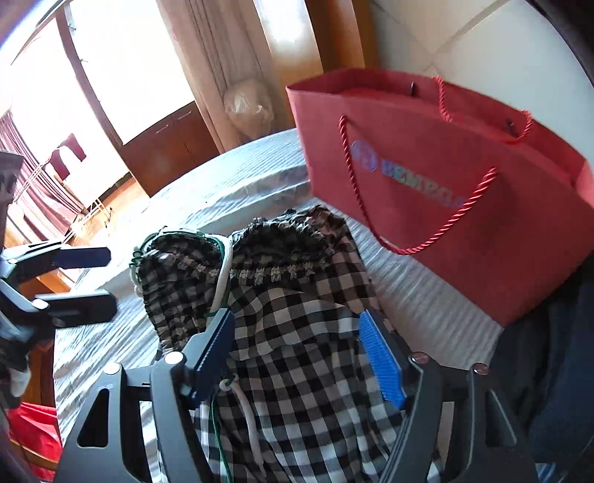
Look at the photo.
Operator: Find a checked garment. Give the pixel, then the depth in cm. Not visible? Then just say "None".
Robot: (297, 297), 15.1 cm
